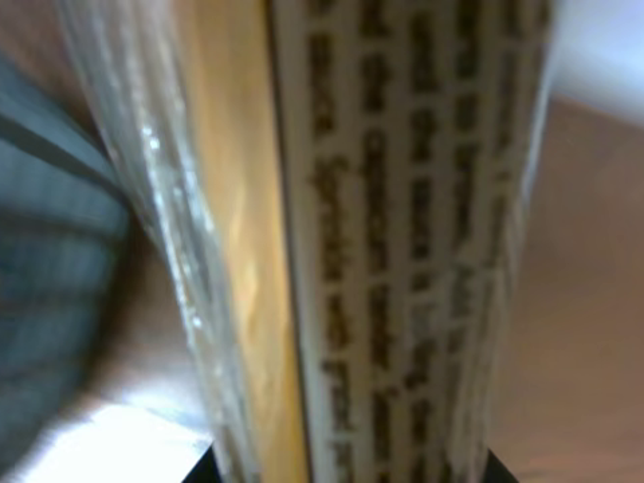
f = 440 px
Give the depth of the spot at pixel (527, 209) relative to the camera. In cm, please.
34.9 centimetres.
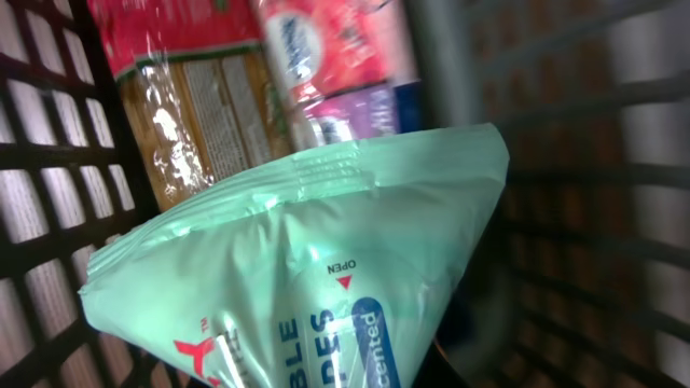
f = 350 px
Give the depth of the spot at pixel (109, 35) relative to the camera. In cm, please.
20.5 centimetres.
